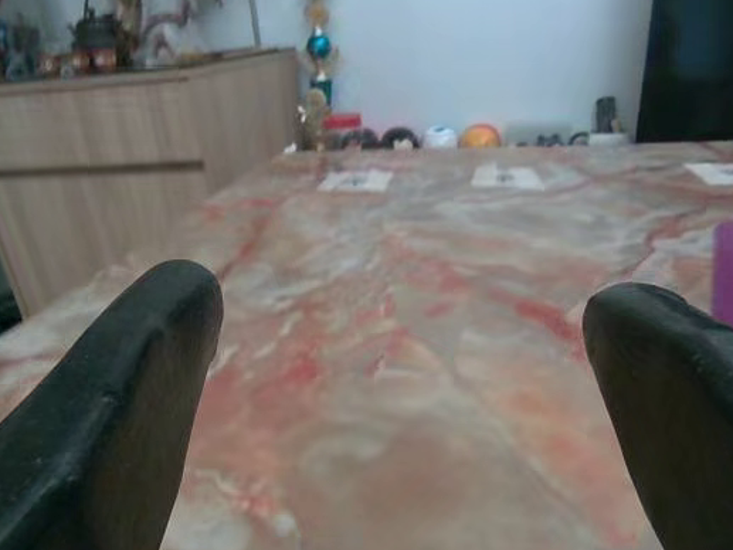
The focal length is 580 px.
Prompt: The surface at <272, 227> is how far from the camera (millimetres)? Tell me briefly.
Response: Estimated at 685 millimetres.

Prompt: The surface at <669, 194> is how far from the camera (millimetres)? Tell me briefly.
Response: Estimated at 703 millimetres.

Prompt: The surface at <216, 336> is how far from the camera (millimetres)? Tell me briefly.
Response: Estimated at 105 millimetres.

